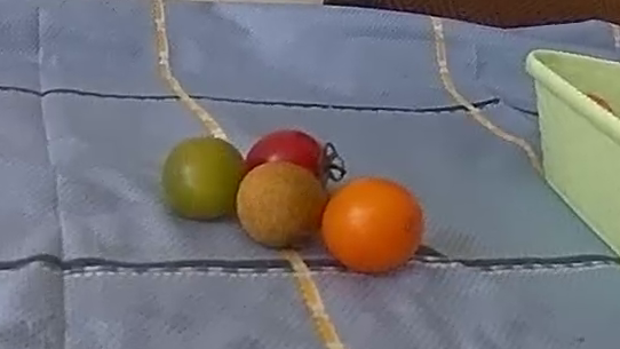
> Quick one: depth of the blue cloth at x=0, y=348, in cm? Just the number.
19.7
> Across, is the green fruit at x=204, y=172 bigger than 6 centimeters? Answer yes or no.
No.
> Planning a pinch grasp on the small brownish-yellow fruit at x=280, y=198: how wide is it, in cm? Just the number.
2.7
